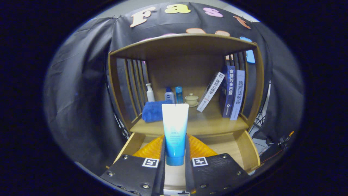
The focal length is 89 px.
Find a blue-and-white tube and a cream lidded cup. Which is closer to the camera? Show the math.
Blue-and-white tube: at (175, 127), depth ~ 12.0 cm
Cream lidded cup: at (191, 99), depth ~ 51.4 cm
Depths: 12.0 < 51.4
Answer: blue-and-white tube
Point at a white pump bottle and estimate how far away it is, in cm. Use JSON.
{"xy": [150, 93], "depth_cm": 54.2}
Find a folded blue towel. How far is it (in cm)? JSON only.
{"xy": [153, 111], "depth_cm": 40.6}
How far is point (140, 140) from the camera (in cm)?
38.9
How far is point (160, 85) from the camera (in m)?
0.616
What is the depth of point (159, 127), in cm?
36.4
